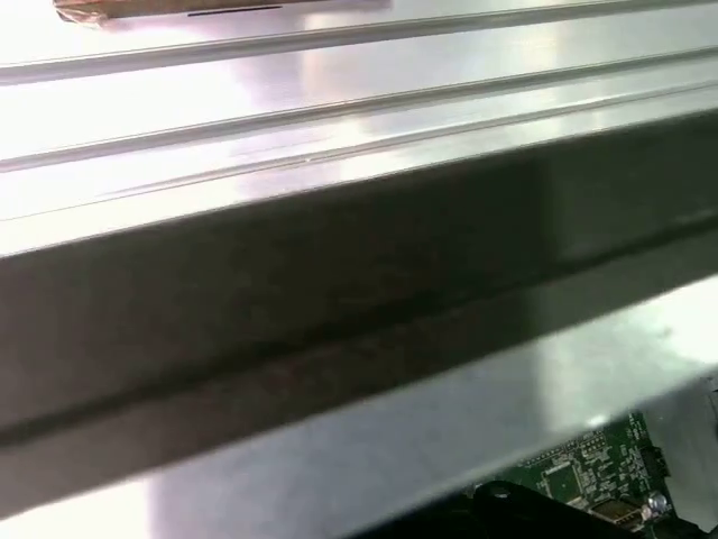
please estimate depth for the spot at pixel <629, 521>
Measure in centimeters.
approx. 17.7 cm
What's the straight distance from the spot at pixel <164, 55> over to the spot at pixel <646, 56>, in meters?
approx. 0.266 m
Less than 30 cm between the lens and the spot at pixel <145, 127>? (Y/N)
Y
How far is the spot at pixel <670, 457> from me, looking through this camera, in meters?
approx. 0.218 m
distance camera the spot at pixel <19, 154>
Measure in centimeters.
approx. 17.6 cm
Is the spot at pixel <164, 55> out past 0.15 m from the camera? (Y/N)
Y
